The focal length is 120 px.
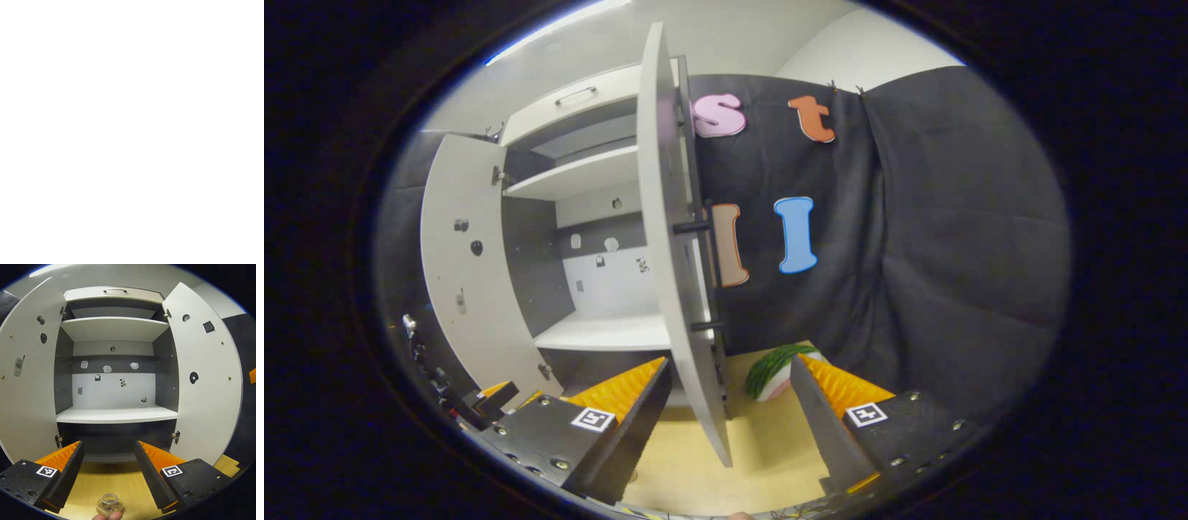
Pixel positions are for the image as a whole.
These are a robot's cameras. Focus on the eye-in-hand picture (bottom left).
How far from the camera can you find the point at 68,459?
8.3 centimetres

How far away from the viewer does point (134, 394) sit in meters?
0.668

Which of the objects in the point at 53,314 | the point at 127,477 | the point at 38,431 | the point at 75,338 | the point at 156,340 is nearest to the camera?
the point at 38,431

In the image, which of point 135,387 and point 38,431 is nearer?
point 38,431

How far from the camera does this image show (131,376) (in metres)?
0.655

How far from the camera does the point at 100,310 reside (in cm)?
47.4

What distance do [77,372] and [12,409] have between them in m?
0.495

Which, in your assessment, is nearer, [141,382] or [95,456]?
[95,456]

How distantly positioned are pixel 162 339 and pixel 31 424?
2.225 feet

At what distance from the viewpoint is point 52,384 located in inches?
12.45

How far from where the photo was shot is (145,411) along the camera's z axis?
50.8cm

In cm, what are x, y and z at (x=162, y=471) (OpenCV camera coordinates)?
(3.2, 7.2, 6.7)

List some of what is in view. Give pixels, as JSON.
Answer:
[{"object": "bottle", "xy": [110, 504]}]

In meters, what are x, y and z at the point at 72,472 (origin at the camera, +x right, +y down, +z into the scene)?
(-0.048, 0.087, 0.071)

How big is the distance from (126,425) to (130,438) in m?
0.098

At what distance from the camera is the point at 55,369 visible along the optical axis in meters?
0.373

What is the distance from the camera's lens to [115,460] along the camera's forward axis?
37.6cm

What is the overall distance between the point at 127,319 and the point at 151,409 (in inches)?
18.74
